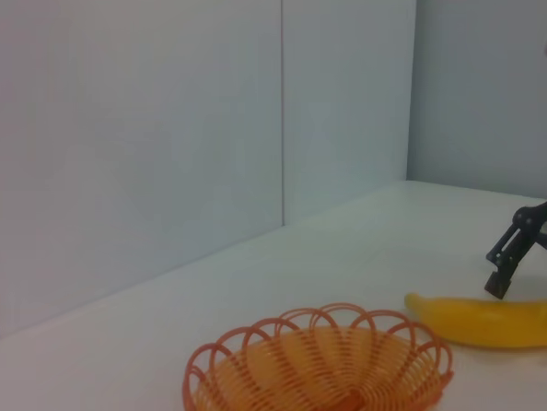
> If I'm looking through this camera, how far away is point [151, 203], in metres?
Around 0.56 metres
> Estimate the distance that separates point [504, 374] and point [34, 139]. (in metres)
Around 0.40 metres
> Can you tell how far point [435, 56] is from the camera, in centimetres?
Around 96 centimetres
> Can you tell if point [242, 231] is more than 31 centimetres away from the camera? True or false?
True
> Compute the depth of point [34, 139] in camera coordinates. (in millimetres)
Around 454 millimetres
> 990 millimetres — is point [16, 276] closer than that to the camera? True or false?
True
